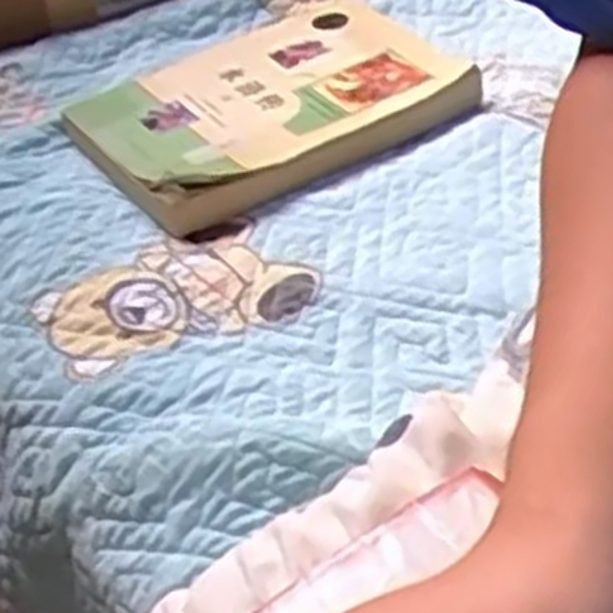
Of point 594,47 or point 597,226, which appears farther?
point 594,47

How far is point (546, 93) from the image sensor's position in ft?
2.543

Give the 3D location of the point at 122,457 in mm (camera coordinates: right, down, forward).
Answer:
(-90, 74, 579)

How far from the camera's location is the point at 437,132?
76.0cm

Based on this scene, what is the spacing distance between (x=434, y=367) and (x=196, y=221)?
18.2 cm

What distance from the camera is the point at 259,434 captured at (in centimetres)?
56.5

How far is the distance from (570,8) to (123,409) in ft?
1.026

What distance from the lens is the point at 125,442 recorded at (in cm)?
58.5

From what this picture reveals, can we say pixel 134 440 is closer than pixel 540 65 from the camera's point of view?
Yes

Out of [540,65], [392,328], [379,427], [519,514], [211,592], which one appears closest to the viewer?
[519,514]

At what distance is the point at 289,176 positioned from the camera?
72.9 centimetres

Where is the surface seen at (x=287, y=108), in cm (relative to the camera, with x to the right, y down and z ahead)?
(-1.2, -13.1, 77.3)

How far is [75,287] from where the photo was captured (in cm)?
67.3

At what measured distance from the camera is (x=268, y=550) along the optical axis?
16.12 inches

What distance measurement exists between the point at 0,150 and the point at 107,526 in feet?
1.061

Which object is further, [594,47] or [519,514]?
[594,47]

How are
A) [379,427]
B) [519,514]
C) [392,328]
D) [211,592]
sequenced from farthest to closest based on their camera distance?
[392,328], [379,427], [211,592], [519,514]

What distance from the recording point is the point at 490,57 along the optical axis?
84.2 cm

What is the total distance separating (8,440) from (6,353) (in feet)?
0.169

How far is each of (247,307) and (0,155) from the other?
23.8cm

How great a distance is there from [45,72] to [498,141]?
341mm

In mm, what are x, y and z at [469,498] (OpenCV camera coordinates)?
(51, 60, 371)

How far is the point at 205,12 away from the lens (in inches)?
35.94
